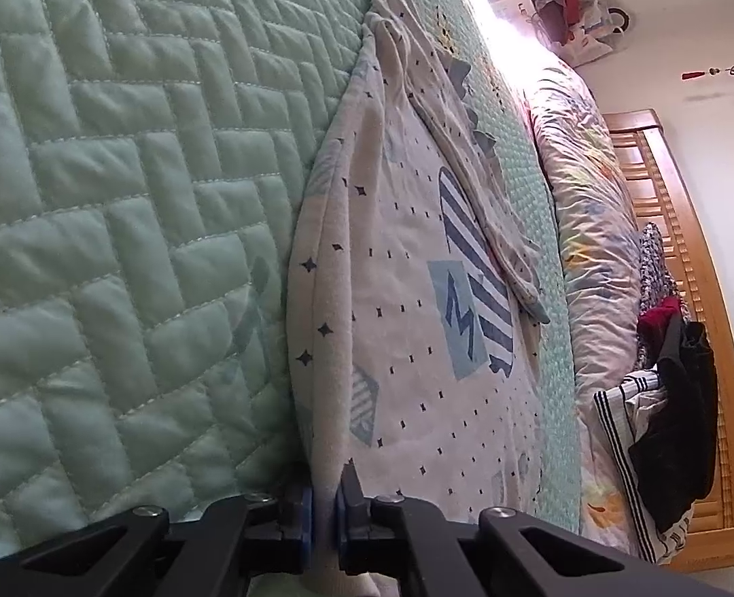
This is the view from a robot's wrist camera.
(1) I'd like the distance from the camera to the floral duvet at pixel [578, 171].
Solution: 1.232 metres
(2) I'd like the distance from the camera to the surface at [103, 444].
Solution: 0.088 metres
(3) I'd like the distance from the camera to the green quilted bedspread at pixel [8, 192].
Solution: 0.078 metres
(4) I'd like the distance from the camera to the surface at [661, 392].
Solution: 0.877 metres
(5) I'd like the distance from the camera to the wooden headboard at pixel [681, 266].
Solution: 1.521 metres
(6) I'd like the distance from the camera to the surface at [320, 526].
Solution: 0.120 metres
